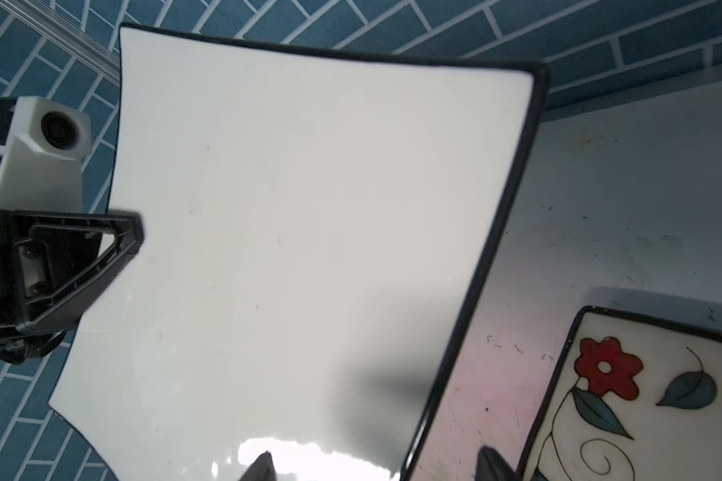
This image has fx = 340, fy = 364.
left/right distance from the fingertips to the flowered square plate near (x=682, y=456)
Report lengths in m. A rough figure will do.

right 0.19m

What's the remaining forward stroke to the flowered square plate, in m? A rough figure will do.

about 0.08m

